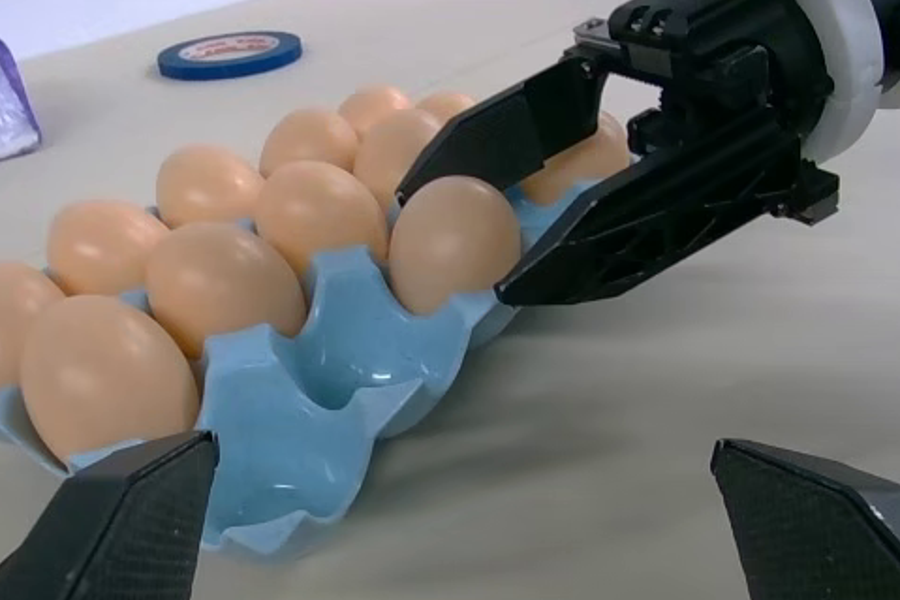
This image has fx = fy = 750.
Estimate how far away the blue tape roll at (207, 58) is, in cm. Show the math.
Physical span ≈ 11.9 cm
Opposite edges: (156, 64), (302, 48)
Apparent span = √((302 − 156)² + (64 − 48)²) = 147 px
Distance from the camera = focal length × physical span ÷ apparent span = 750 × 11.9 ÷ 147 = 60.7 cm
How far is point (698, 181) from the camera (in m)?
0.171
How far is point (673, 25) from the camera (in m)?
0.186
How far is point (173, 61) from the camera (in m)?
0.600
